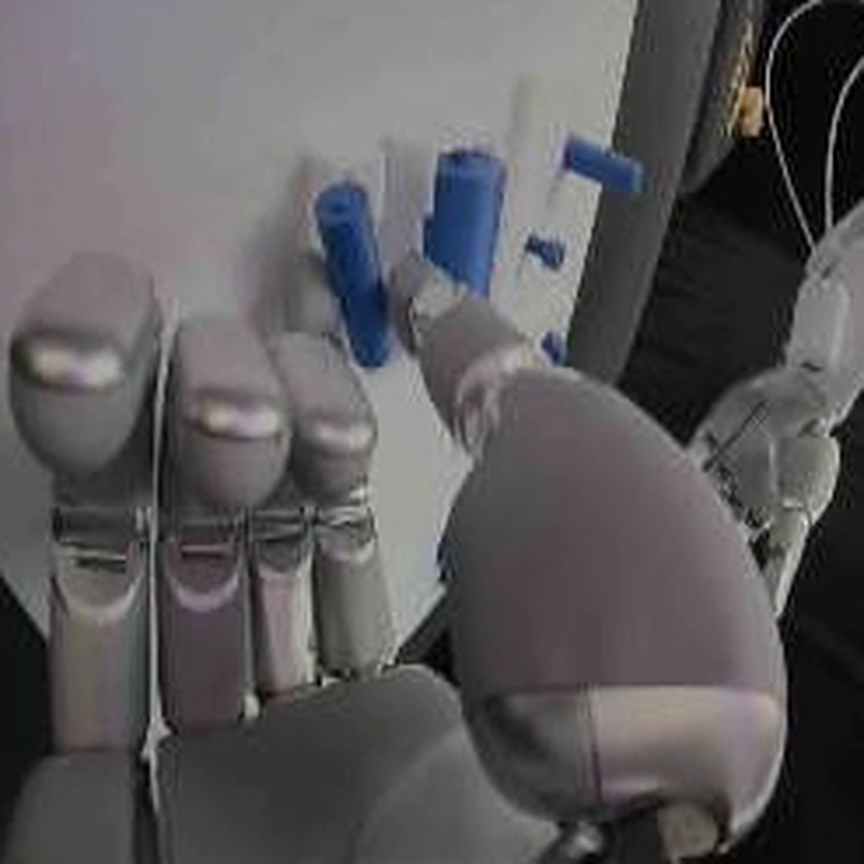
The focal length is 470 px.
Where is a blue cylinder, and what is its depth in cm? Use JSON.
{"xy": [459, 236], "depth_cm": 15.2}
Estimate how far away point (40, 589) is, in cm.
10.9
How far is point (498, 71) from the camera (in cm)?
17.5
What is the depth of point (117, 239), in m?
0.10
